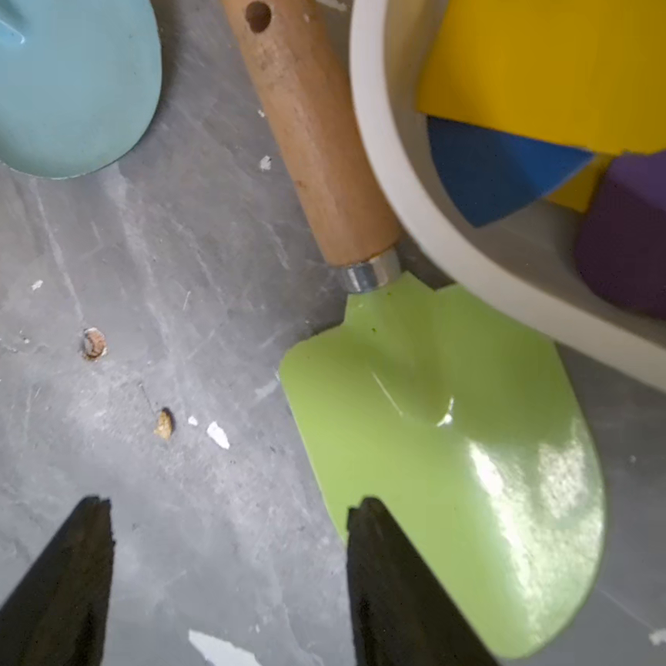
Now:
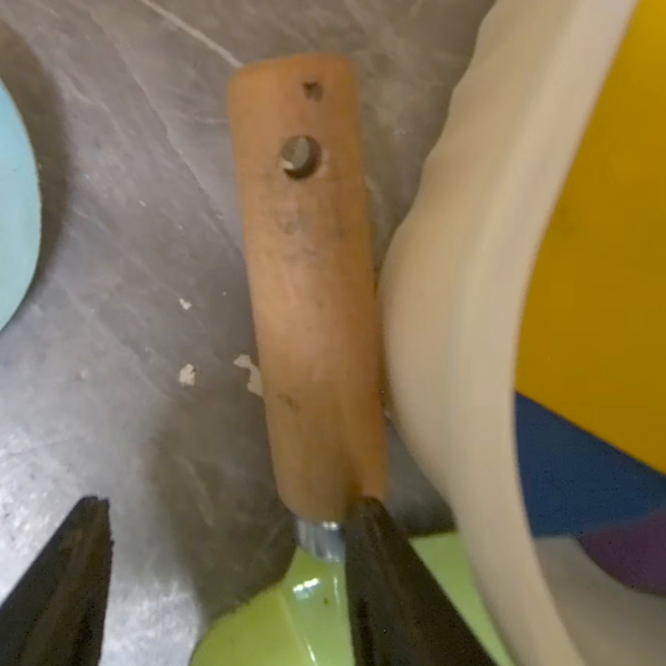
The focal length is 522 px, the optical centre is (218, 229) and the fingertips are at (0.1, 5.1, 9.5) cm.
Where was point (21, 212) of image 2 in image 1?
[150, 60]
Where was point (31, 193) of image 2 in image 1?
[156, 48]
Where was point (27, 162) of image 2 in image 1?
[152, 27]
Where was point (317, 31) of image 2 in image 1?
out of view
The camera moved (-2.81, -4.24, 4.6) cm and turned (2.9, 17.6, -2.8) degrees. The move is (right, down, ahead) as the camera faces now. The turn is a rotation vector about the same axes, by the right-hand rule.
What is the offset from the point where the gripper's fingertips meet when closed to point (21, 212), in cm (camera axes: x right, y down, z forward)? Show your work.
Match in image 1: (150, 60)
Lens distortion: small, but non-square pixels can throw off triangulation
Depth ≈ 10.9 cm
Right of the camera = (x - centre x) × depth / focal length = (21 - 218) × 10.9 / 522 = -4.1 cm
Down from the camera = (y - centre y) × depth / focal length = (212 - 229) × 10.9 / 522 = -0.4 cm
From the fingertips = (right, down, depth) - fingertips = (-4.1, -0.4, 10.9) - (0.1, 5.1, 9.5) = (-4.2, -5.5, 1.4) cm
Between the fingers? no
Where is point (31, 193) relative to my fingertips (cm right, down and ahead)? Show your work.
Match in image 1: (156, 48)
Lens distortion: small, but non-square pixels can throw off triangulation
Depth ≈ 10.7 cm
Right of the camera = (x - centre x) × depth / focal length = (31 - 218) × 10.7 / 522 = -3.8 cm
Down from the camera = (y - centre y) × depth / focal length = (193 - 229) × 10.7 / 522 = -0.7 cm
From the fingertips = (right, down, depth) - fingertips = (-3.8, -0.7, 10.7) - (0.1, 5.1, 9.5) = (-3.9, -5.8, 1.2) cm
Between the fingers? no
